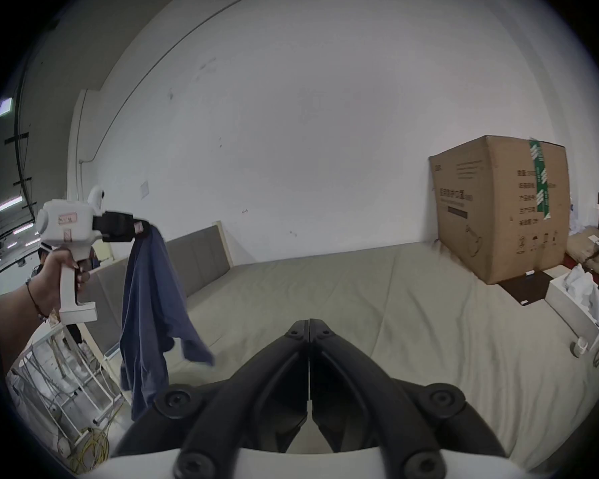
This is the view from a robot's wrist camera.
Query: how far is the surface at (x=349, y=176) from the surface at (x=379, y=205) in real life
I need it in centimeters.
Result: Taking depth into account, the surface at (x=379, y=205) and the surface at (x=349, y=176) are 24.8 cm apart.
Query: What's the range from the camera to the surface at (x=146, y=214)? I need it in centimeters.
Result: Seen from the camera, the surface at (x=146, y=214) lies at a depth of 178.9 cm.
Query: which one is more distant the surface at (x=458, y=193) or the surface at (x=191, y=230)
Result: Comparing how far the surface at (x=458, y=193) and the surface at (x=191, y=230) are from the camera, the farther is the surface at (x=191, y=230).
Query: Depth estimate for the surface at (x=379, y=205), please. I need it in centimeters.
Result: Along the camera's viewing axis, the surface at (x=379, y=205) is 105.4 cm out.
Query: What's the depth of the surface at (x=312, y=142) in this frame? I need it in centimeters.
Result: The estimated depth of the surface at (x=312, y=142) from the camera is 107.6 cm.
